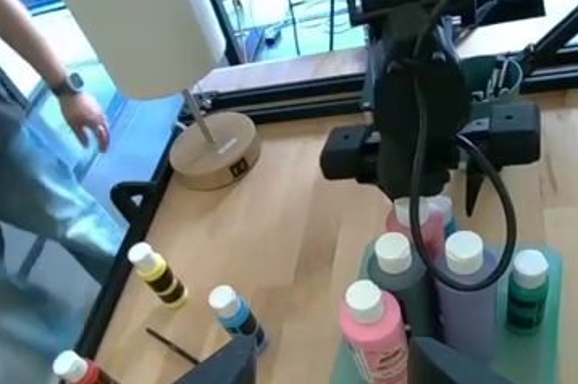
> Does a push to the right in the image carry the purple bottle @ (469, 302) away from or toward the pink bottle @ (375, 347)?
away from
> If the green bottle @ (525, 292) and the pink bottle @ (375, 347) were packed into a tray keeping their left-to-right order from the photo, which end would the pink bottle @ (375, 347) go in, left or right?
left
